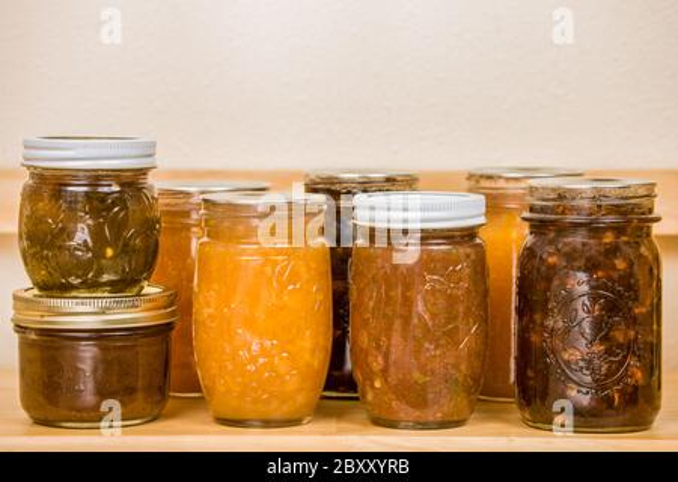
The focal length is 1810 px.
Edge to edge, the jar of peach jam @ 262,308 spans 3 inches.
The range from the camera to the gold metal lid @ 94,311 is 38 inches.
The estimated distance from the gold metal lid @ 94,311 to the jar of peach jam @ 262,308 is 4 inches.
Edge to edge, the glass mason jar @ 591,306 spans 3 inches.
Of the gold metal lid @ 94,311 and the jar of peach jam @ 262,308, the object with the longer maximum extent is the jar of peach jam.
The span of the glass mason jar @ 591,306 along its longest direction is 5 inches.
